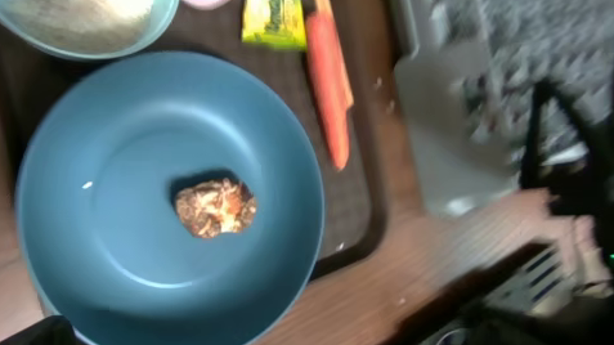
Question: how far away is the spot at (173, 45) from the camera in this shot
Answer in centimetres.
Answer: 31.1 cm.

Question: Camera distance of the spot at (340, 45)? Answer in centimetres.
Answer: 40.6 cm.

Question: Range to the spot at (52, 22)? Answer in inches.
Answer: 10.3 in.

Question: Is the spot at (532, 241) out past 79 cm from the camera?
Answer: No.

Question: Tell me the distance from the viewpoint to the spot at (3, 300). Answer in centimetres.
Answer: 23.8 cm.

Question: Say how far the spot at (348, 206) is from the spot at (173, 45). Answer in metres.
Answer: 0.205 m.

